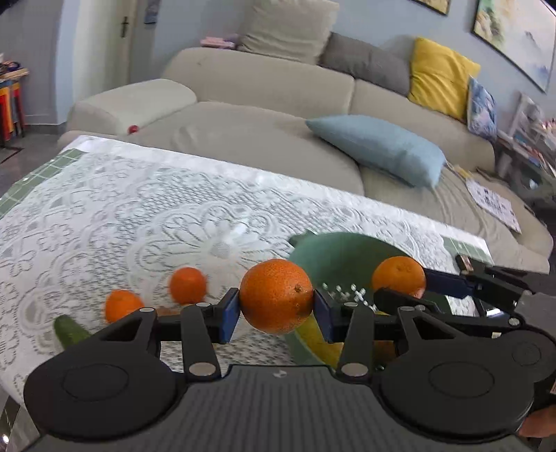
Of the large orange seen at (277, 289) and the smaller orange seen at (188, 283), the one farther from the camera is the smaller orange.
The physical width of the large orange seen at (277, 289) comes out to 0.04 metres.
By my estimate, the blue cushion seen at (373, 142) is 0.71 metres from the camera.
